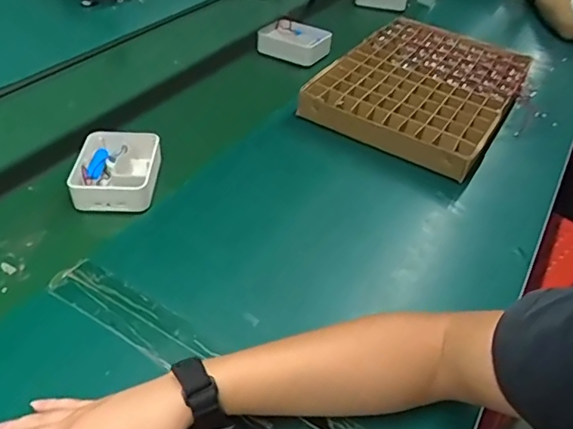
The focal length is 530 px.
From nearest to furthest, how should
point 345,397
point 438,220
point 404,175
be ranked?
point 345,397 < point 438,220 < point 404,175

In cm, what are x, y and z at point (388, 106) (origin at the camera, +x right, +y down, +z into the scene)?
(15.9, -16.7, 82.1)

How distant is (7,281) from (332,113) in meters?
0.49

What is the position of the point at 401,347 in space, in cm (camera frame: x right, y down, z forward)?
(9.9, 11.4, 45.4)

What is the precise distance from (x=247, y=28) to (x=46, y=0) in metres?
0.46

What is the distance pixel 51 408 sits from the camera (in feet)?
1.48

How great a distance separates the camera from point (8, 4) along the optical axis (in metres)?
1.17

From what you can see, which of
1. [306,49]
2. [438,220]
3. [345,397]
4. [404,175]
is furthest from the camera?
[306,49]

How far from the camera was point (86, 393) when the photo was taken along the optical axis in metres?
0.49

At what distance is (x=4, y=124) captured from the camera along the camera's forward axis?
79.7 centimetres

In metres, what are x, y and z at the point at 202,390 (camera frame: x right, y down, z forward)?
(-0.065, 0.136, 0.409)

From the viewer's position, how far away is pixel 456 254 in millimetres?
665

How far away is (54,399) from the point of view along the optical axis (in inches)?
18.34

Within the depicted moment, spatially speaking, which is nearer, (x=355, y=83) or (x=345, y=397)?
(x=345, y=397)

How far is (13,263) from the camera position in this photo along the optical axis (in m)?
0.60

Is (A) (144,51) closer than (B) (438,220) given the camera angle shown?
No

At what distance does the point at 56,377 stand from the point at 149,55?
738 mm

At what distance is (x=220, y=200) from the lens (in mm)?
707

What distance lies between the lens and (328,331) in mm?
465

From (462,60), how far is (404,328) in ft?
2.17

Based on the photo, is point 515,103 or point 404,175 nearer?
point 404,175

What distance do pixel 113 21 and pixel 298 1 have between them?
0.45 metres

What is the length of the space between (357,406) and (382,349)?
0.182 ft
